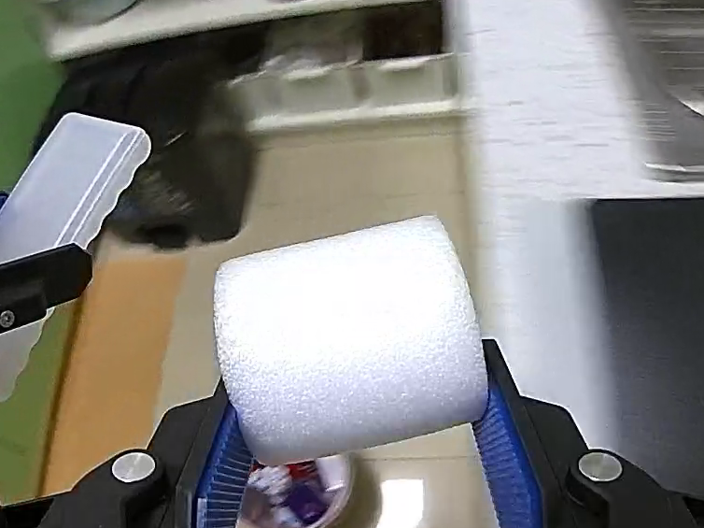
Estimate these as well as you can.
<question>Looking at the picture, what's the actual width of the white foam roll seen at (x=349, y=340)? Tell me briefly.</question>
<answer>Maybe 0.046 m.</answer>
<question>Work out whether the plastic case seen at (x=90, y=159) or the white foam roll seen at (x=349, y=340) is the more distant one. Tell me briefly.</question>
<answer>The plastic case is deeper.</answer>
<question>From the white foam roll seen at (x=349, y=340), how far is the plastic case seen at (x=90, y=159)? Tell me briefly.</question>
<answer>Somewhere around 0.133 m.</answer>
